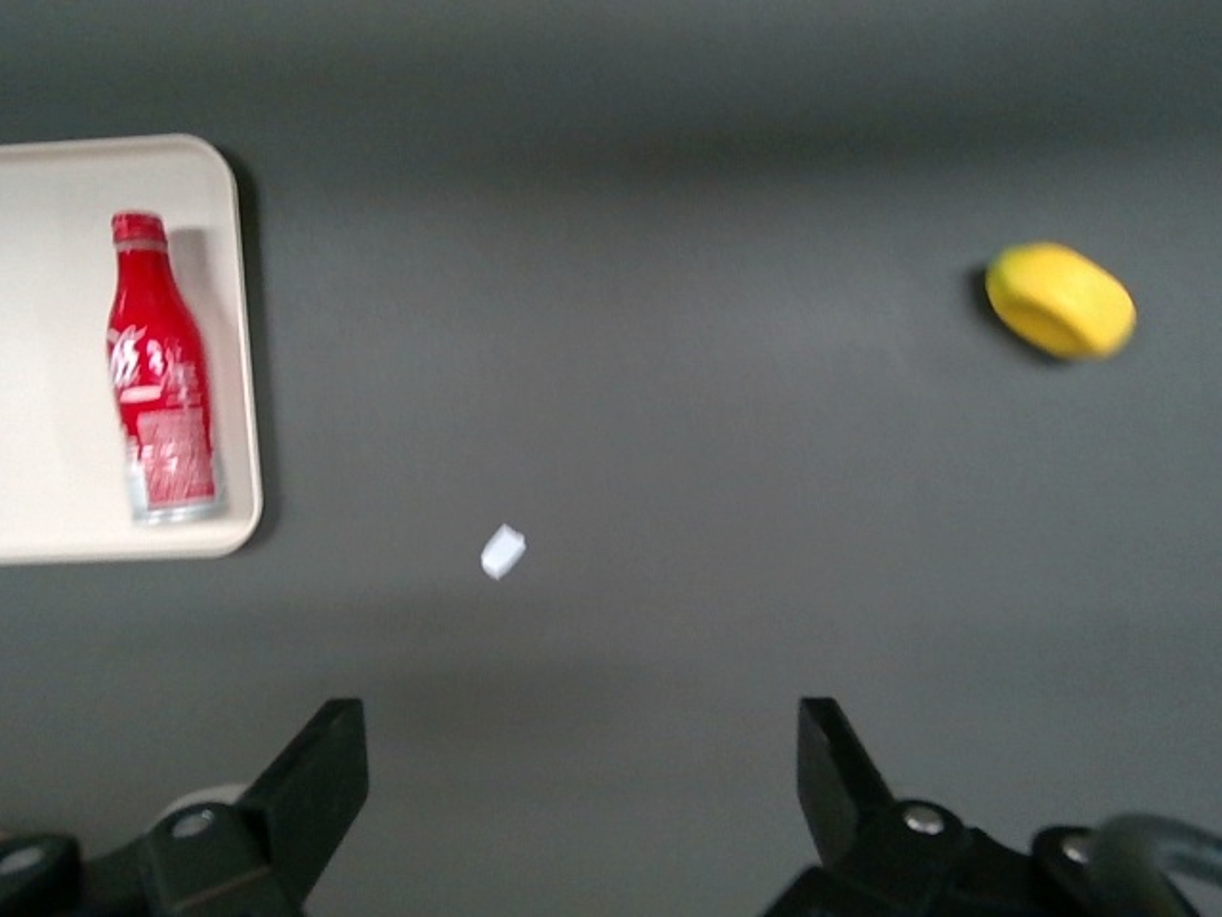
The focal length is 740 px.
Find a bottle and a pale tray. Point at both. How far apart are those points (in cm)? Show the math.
Bottle: at (155, 344), depth ~ 43.9 cm
Pale tray: at (65, 511), depth ~ 48.1 cm
Difference in the image plane ~ 13.5 cm
Depth difference = 48.1 - 43.9 = 4.2 cm
Straight-line distance = sqrt(difference in the image plane**2 + depth difference**2) = sqrt(13.5**2 + 4.2**2) = 14.1 cm
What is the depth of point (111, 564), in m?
0.483
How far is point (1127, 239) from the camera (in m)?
0.450
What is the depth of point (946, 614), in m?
0.471
